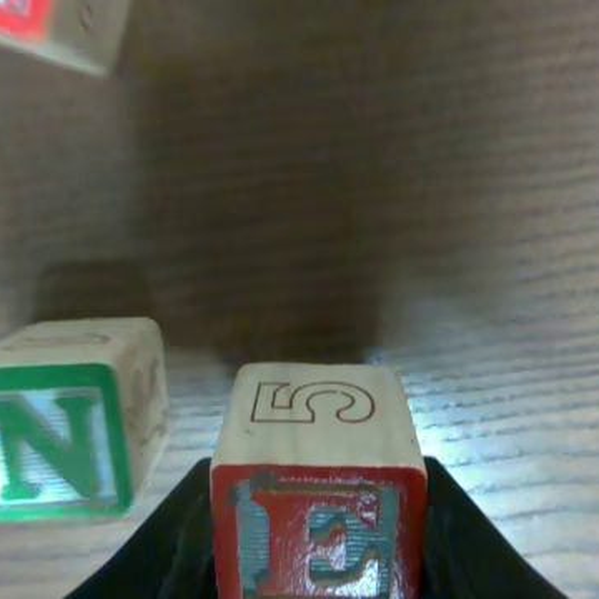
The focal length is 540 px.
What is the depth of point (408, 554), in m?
0.065
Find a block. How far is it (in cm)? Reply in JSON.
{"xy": [320, 481], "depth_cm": 7.2}
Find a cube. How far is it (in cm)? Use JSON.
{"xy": [64, 30], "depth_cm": 8.4}
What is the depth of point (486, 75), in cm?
10.9
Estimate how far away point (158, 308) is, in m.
0.119
